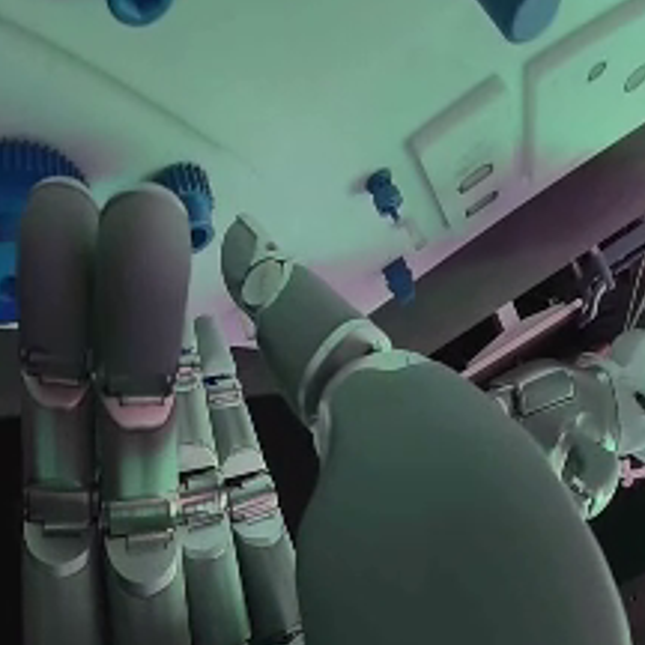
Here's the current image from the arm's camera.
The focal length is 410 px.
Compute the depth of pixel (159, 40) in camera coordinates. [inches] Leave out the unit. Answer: 3.6
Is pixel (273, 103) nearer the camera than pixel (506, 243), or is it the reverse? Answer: pixel (273, 103)
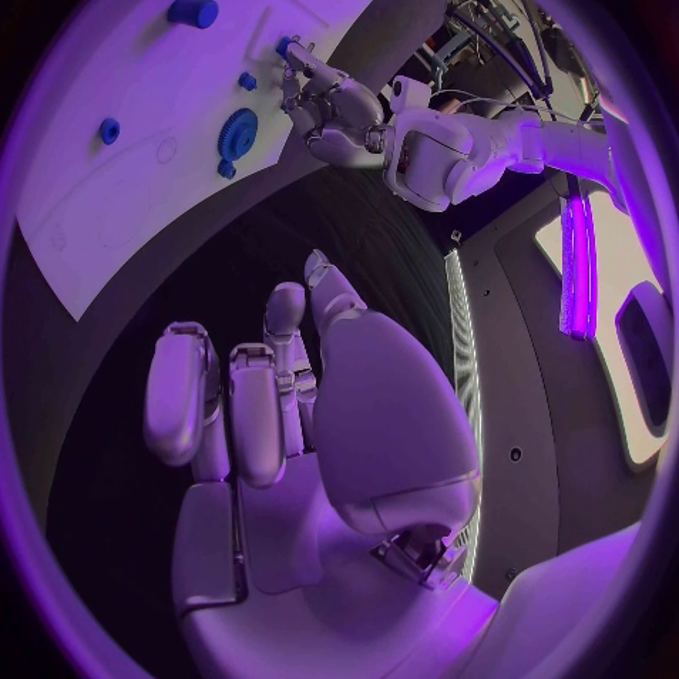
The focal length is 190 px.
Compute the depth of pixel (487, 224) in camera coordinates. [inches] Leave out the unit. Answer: 89.1
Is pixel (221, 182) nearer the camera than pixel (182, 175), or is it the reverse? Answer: pixel (182, 175)
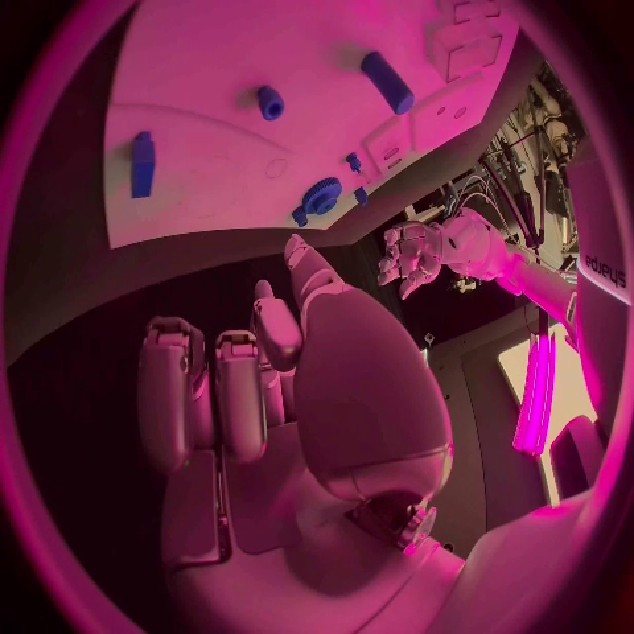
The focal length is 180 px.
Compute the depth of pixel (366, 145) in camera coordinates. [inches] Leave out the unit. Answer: 6.5
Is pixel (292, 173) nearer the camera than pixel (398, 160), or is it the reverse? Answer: pixel (292, 173)
